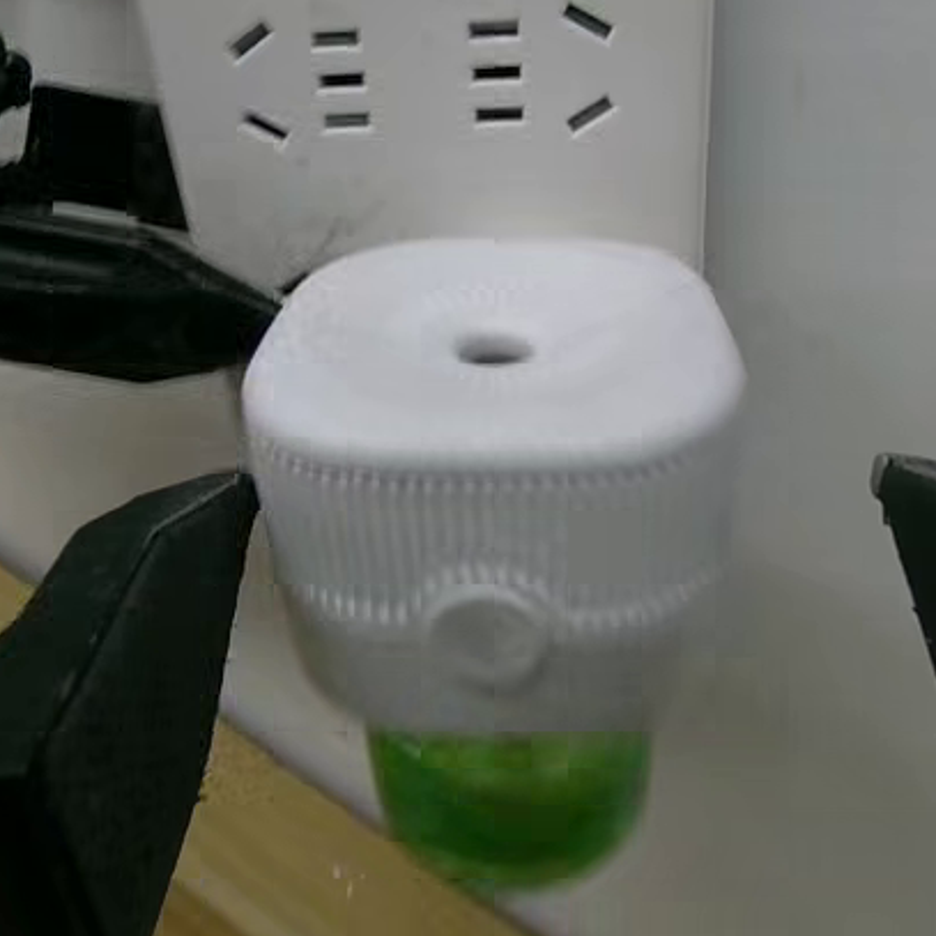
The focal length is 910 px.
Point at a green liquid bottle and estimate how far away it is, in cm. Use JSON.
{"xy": [497, 812], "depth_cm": 10.1}
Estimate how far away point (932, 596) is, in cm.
9.1
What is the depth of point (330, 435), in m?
0.084
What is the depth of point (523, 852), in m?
0.105
